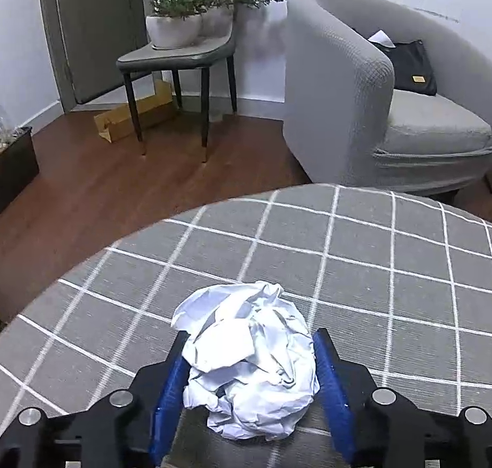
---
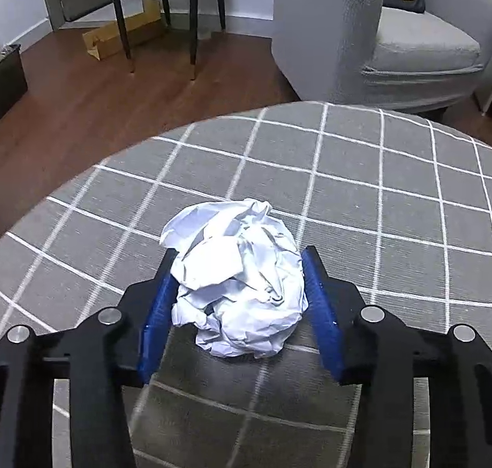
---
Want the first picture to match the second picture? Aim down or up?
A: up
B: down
B
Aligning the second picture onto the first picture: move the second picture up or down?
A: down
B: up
A
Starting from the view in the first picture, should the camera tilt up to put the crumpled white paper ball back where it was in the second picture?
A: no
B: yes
A
